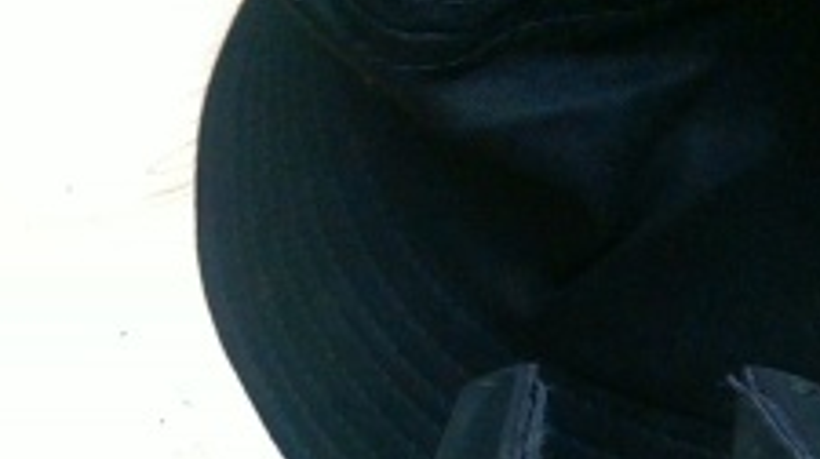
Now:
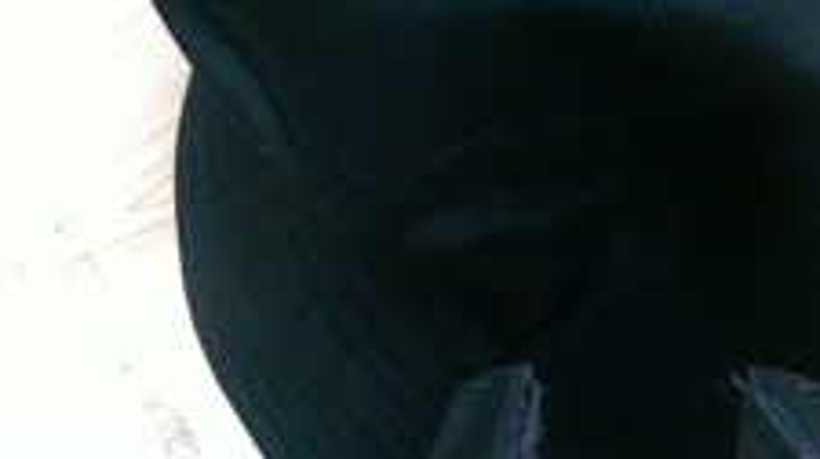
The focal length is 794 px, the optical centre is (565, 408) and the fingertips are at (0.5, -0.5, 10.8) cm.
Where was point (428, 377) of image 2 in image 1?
[457, 332]
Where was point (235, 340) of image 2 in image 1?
[246, 297]
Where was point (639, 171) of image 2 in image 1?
[731, 37]
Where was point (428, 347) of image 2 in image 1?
[458, 299]
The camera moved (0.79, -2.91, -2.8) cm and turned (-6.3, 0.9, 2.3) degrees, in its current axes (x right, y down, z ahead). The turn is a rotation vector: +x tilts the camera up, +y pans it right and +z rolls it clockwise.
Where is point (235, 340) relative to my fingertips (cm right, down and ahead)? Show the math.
In image 1: (246, 297)
Lens distortion: small
Without the rotation = (246, 297) rotated by (6.3, -0.9, -2.3) degrees = (218, 219)
Parallax in y = 219 − 340 = -121 px
Pixels from centre = 219 − 408 = -189 px
Depth = (focal length × move down − pixels from centre × move ahead) ÷ parallax = (794 × (-2.91) − (-189) × (-2.8)) ÷ (-121) = (-2310.54 − 529.2) ÷ (-121) = -2839.74 ÷ (-121) = 23.5 cm
Right of the camera = (x − centre x) × depth ÷ focal length = (235 − 565) × 23.5 ÷ 794 = -9.8 cm
Down from the camera = (y − centre y) × depth ÷ focal length = (340 − 408) × 23.5 ÷ 794 = -2.0 cm
Offset = (right, down, depth) − fingertips = (-9.8, -2.0, 23.5) − (0.5, -0.5, 10.8) = (-10.3, -1.5, 12.7) cm
Would the fingertips close on that exact spot? no
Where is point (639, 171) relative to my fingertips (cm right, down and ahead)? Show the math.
In image 1: (731, 37)
Lens distortion: small
Without the rotation = (731, 37) rotated by (6.3, -0.9, -2.3) degrees = (710, -81)
Parallax in y = -81 − 171 = -252 px
Pixels from centre = -81 − 408 = -489 px
Depth = (focal length × move down − pixels from centre × move ahead) ÷ parallax = (794 × (-2.91) − (-489) × (-2.8)) ÷ (-252) = (-2310.54 − 1369.2) ÷ (-252) = -3679.74 ÷ (-252) = 14.6 cm
Right of the camera = (x − centre x) × depth ÷ focal length = (639 − 565) × 14.6 ÷ 794 = 1.4 cm
Down from the camera = (y − centre y) × depth ÷ focal length = (171 − 408) × 14.6 ÷ 794 = -4.4 cm
Offset = (right, down, depth) − fingertips = (1.4, -4.4, 14.6) − (0.5, -0.5, 10.8) = (0.9, -3.9, 3.8) cm
Would the fingertips close on that exact spot? no
